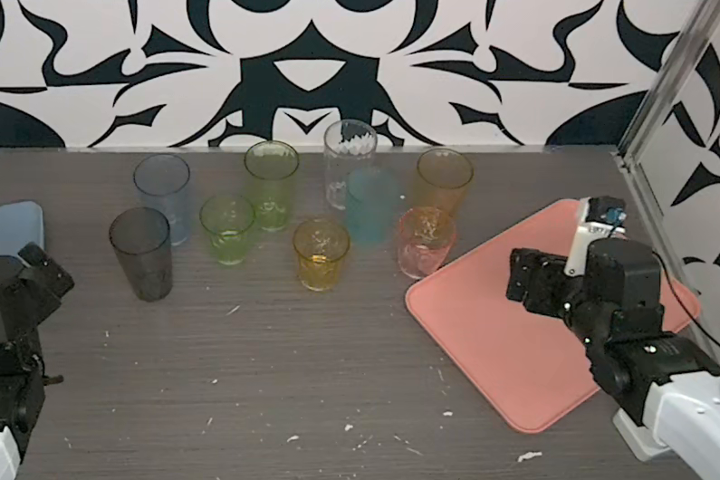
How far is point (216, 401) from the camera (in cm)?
94.5
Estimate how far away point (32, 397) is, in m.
0.60
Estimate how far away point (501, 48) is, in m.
1.14
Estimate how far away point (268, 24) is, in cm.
110.1
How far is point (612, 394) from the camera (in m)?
0.62
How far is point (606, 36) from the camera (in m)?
1.12
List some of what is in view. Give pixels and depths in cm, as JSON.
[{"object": "tall green glass", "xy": [271, 166], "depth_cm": 103.9}, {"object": "dark grey tumbler", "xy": [140, 235], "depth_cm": 95.4}, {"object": "short green glass", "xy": [219, 215], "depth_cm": 105.2}, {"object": "tall amber glass", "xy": [444, 176], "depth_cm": 102.3}, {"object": "clear tall glass", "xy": [351, 148], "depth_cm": 113.7}, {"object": "teal dimpled tumbler", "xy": [374, 201], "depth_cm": 106.9}]
